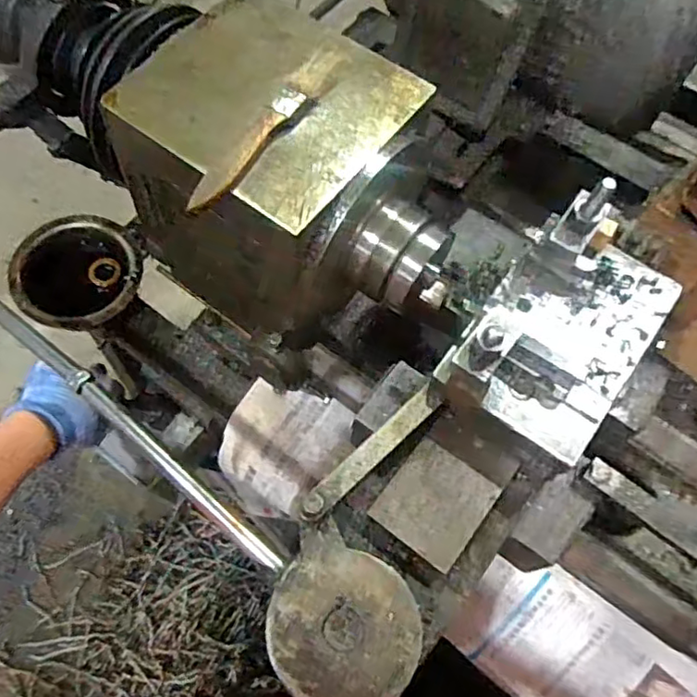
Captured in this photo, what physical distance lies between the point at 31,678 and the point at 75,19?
3.751ft

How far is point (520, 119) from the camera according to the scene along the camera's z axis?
26.86 inches

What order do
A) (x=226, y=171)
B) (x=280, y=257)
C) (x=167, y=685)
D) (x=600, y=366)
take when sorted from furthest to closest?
(x=167, y=685) → (x=600, y=366) → (x=280, y=257) → (x=226, y=171)

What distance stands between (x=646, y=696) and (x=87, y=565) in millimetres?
1042

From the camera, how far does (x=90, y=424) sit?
1.873 feet

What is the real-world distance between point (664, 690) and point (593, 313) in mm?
321

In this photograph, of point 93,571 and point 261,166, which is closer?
point 261,166

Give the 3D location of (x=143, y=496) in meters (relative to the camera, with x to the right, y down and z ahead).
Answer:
(-0.435, 0.314, 1.257)

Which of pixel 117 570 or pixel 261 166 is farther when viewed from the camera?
pixel 117 570

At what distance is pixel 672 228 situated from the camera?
0.577 metres

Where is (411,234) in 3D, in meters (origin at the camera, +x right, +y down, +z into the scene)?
(0.041, -0.078, 0.434)

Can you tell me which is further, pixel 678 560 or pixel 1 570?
pixel 1 570

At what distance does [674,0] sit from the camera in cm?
54.1

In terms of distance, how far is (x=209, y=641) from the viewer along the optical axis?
1.109 meters

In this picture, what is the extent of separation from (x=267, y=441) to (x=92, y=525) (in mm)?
833

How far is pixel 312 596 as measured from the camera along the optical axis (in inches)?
15.98

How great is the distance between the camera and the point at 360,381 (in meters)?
0.522

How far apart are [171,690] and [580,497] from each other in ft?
3.147

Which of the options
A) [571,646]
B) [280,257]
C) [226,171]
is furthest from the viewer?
[571,646]

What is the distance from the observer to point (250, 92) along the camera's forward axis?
1.386 feet

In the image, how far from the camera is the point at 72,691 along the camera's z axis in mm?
1094

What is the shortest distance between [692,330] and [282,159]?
463 millimetres

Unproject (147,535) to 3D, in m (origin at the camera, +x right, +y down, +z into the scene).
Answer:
(-0.418, 0.387, 1.228)
